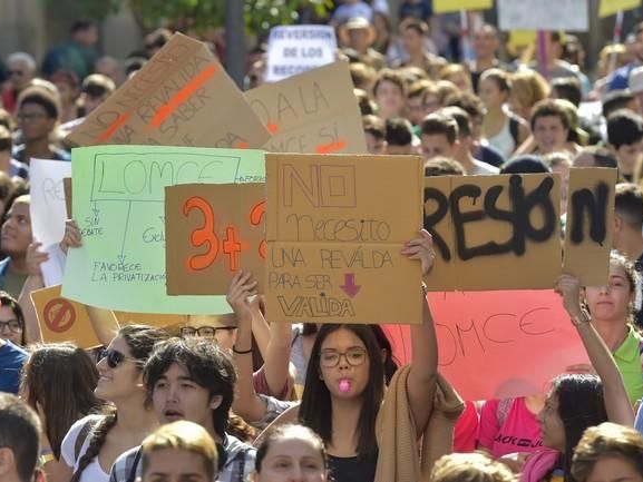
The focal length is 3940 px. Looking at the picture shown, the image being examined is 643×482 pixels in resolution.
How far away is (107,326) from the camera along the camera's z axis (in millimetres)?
15884

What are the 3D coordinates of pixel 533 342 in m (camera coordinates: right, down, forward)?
(0.76, 0.36, 14.06)

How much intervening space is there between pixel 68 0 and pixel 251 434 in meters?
35.6

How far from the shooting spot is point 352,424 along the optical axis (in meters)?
13.2

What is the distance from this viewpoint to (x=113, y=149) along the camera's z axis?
1595 centimetres

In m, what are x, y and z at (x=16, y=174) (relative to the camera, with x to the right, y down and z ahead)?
(-1.86, -0.41, 23.99)

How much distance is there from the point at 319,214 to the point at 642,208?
4.30 meters

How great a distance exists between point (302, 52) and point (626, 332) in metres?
15.3

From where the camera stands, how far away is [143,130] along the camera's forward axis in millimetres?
17470

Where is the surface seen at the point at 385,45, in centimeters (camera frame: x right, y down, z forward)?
(70, -216, 4344)

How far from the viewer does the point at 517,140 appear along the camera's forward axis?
26.4m

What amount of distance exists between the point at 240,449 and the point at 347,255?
48.1 inches

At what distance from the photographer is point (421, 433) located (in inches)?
518

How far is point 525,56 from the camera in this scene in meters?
37.8

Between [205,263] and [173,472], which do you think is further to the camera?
[205,263]

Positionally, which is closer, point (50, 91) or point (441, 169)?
point (441, 169)

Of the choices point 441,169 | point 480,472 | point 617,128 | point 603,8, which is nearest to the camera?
point 480,472

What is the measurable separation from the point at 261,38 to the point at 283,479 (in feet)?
111

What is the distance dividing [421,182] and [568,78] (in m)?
15.0

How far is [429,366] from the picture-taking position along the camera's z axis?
42.6 ft

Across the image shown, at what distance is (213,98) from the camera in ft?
57.1

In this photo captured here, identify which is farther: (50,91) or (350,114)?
(50,91)

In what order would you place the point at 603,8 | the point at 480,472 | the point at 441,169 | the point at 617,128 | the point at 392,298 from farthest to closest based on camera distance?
the point at 603,8
the point at 617,128
the point at 441,169
the point at 392,298
the point at 480,472
